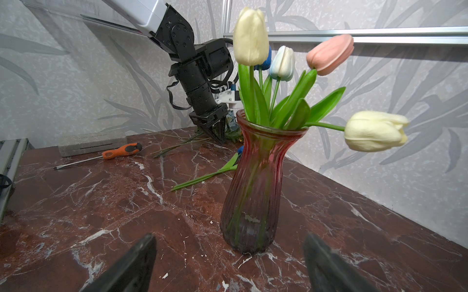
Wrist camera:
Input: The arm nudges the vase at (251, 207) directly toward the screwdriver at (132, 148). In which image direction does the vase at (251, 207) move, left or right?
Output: Left
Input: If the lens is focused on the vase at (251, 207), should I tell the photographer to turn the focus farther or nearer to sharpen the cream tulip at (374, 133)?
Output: Nearer
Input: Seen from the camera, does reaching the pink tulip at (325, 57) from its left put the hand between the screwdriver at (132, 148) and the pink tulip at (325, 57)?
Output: Yes
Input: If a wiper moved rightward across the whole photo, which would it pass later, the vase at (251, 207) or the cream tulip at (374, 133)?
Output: The cream tulip
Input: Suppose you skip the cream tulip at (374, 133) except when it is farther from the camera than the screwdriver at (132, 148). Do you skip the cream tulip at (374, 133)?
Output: Yes
